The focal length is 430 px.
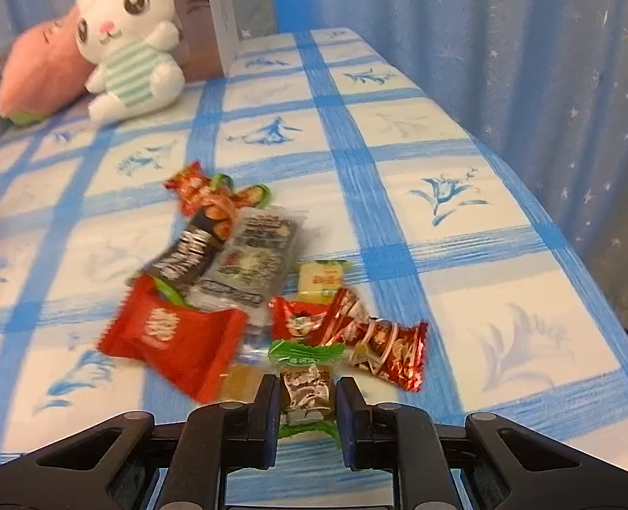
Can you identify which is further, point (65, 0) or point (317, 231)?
point (65, 0)

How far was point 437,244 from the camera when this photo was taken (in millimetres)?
253

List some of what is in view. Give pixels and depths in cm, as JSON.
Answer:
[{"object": "green-wrapped candy", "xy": [306, 384], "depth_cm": 13.9}]

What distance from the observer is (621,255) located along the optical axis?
91.9 centimetres

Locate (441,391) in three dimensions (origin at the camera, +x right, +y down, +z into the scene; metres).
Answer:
(0.058, 0.061, 0.184)

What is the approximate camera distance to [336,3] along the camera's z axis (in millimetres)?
630

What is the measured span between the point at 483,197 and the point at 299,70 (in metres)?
0.30

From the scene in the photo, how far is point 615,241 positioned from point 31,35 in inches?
49.43

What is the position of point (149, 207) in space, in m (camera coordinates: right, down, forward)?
(-0.123, -0.037, 0.310)

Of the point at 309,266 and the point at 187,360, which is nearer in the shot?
the point at 187,360

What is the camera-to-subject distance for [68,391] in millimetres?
200

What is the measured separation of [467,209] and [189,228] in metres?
0.18

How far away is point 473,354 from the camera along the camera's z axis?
0.20m

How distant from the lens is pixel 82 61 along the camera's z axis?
0.48 m

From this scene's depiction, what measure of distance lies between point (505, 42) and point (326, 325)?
60.8 cm

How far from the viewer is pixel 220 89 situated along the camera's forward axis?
0.46m

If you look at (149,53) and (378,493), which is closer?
(378,493)

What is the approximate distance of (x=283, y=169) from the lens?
1.057 ft
